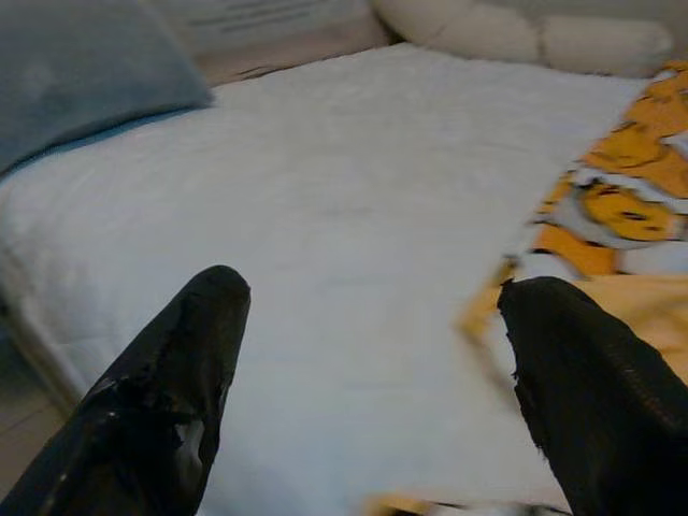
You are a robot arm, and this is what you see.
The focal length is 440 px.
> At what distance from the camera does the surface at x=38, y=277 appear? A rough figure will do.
It's about 19 inches away.
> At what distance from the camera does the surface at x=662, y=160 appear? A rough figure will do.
It's about 23 inches away.
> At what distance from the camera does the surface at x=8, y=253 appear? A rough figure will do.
It's about 21 inches away.
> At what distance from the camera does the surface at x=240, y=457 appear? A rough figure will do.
It's about 12 inches away.
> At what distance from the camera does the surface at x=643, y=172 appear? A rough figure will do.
It's about 22 inches away.
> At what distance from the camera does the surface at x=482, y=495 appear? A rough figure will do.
It's about 10 inches away.
